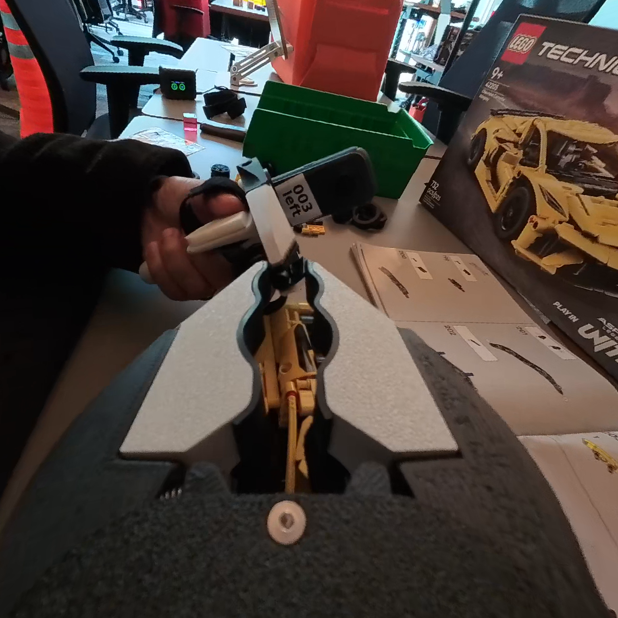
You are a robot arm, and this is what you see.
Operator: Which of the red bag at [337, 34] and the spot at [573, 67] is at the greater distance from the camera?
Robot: The red bag at [337, 34]
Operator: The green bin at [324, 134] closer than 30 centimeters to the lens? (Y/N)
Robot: N
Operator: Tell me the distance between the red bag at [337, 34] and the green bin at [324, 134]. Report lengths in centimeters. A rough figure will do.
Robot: 60 centimeters
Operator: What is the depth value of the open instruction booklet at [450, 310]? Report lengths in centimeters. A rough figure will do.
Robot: 38 centimeters
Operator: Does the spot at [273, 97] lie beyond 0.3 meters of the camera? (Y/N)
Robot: Y
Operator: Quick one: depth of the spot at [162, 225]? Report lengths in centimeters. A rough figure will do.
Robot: 25 centimeters
